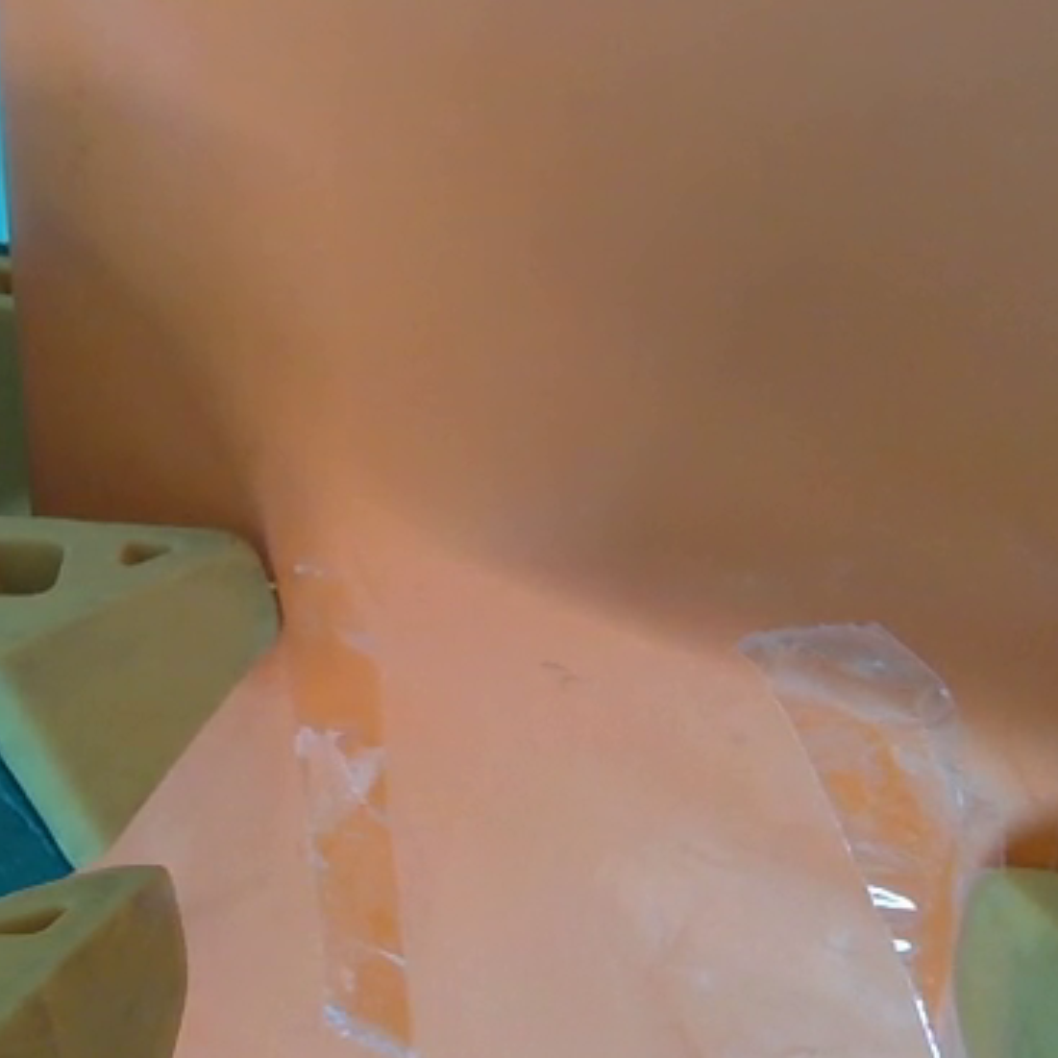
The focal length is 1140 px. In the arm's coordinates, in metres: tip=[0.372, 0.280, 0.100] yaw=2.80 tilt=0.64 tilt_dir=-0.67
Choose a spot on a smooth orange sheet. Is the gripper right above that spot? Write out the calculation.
Smooth orange sheet: pixel (644, 243)
Where the gripper would land: (734, 785)
Offset right in the picture ≈ -0.011 m
Offset up in the picture ≈ 0.054 m
Picture right, in the arm's axes = (cos(yaw), sin(yaw)) = (cos(2.80), sin(2.80)) = (-0.942, 0.335)
Picture up, in the arm's axes = (-sin(yaw), cos(yaw)) = (-0.335, -0.942)
Move = offset right × picture right + offset up × picture up = -0.011 × (-0.942, 0.335) + 0.054 × (-0.335, -0.942) = (-0.008, -0.055) m
Goal = tip + move = (0.372, 0.280) + (-0.008, -0.055) = (0.364, 0.225) m
Distance to move = √((-0.008)² + (-0.055)²) = 0.056 m
Lined up (within 0.02 m)? 0.056 ≥ 0.02, so no
